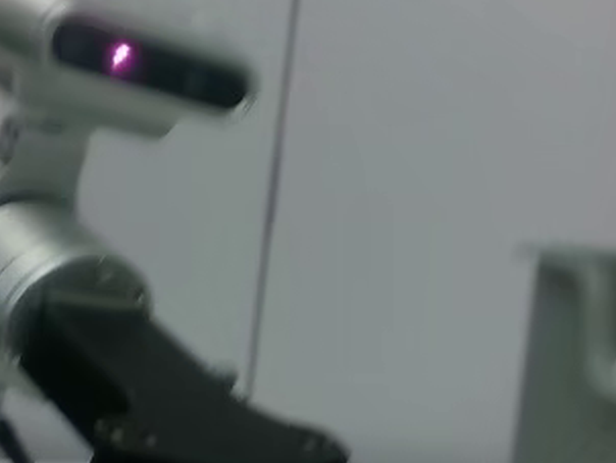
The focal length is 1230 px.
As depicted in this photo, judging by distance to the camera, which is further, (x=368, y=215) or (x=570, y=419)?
(x=368, y=215)

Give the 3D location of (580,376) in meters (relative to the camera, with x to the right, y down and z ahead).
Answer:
(0.094, 0.050, 0.435)

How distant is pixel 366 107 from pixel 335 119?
2.3 cm

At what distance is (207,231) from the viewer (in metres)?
0.83

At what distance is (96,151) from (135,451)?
1.467 feet

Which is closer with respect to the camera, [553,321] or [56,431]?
[553,321]

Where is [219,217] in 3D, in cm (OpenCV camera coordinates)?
(-6.0, -1.0, 83.4)

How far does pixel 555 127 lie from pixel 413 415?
22.6 cm

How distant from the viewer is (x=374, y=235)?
0.87 m

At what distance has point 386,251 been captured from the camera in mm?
872

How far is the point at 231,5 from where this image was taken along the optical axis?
0.82 m

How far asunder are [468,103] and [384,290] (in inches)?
5.54

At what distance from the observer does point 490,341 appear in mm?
902

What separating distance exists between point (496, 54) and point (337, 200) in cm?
14.8

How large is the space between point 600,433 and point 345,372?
46.2 cm

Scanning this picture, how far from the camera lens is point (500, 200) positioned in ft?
2.92

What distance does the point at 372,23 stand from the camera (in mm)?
846

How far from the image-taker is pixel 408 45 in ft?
2.81

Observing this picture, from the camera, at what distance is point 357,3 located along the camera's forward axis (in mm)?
841

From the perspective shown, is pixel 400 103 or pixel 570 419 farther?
pixel 400 103

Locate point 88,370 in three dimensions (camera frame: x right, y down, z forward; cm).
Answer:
(-7.7, 4.9, 42.7)
